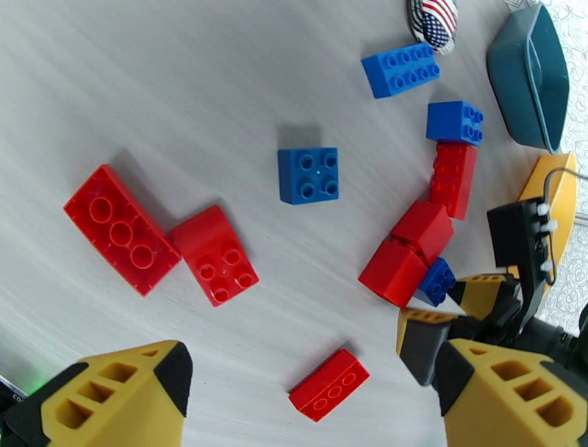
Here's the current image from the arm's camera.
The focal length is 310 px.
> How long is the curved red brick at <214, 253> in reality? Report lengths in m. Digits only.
0.051
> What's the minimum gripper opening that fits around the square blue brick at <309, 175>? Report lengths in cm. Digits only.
3.6
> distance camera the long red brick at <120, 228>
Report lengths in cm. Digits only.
13.4
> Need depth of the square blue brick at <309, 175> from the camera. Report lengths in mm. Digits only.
179
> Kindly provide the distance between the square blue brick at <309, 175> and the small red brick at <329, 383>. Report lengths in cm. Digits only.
15.9
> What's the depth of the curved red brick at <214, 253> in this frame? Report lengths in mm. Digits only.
161
